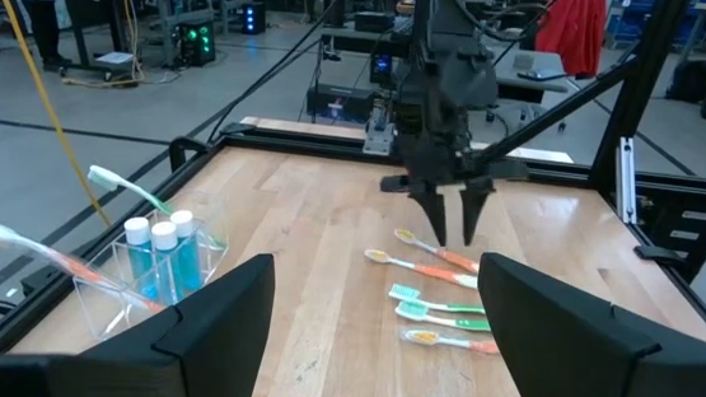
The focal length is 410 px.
The depth at point (500,367) is 0.4 m.
The camera is separated from point (113,115) by 3.1 m.
Seen from the camera, the station at (164,257) lies at a depth of 0.4 m.
From the camera's viewpoint, the farther of point (87,140) and point (375,9) is point (87,140).
The distance between the camera and point (126,218) comes out to 0.5 m.
